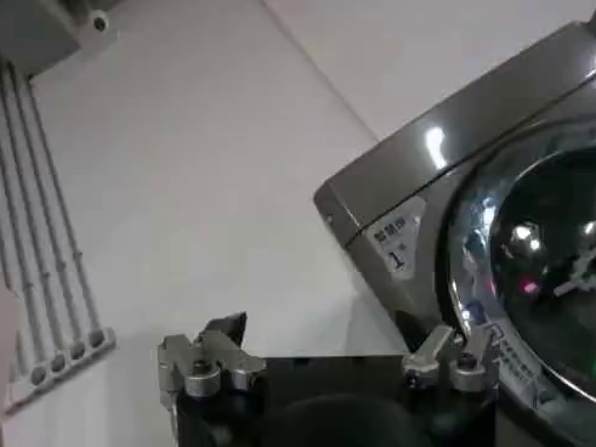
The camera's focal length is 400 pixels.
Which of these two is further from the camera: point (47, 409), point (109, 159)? Point (109, 159).
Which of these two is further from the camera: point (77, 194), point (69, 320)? Point (77, 194).
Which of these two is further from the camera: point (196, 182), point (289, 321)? Point (196, 182).
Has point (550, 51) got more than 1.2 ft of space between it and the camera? Yes.
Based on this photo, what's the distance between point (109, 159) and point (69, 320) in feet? 2.7 ft.
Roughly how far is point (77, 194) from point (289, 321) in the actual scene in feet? 4.5 ft.
